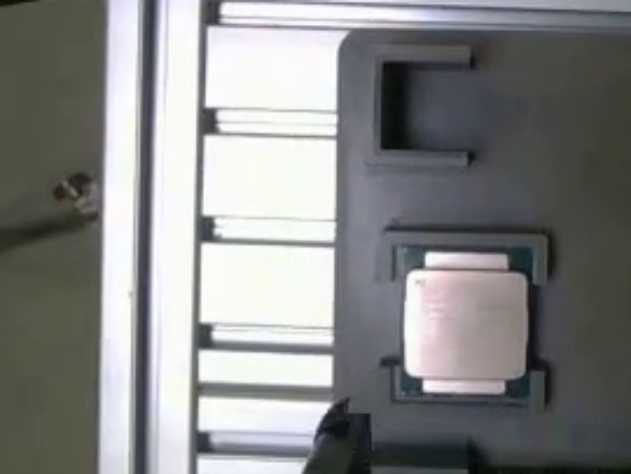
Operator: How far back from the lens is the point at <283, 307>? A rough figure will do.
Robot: 347 mm
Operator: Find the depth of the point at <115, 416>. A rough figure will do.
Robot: 361 mm
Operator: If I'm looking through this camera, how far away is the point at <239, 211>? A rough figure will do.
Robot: 346 mm
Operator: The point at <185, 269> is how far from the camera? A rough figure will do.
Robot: 352 mm
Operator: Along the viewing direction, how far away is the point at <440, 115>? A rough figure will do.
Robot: 322 mm
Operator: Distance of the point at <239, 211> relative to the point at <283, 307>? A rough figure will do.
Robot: 39 mm
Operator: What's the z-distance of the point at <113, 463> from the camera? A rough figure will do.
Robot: 363 mm
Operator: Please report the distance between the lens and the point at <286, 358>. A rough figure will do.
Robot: 349 mm
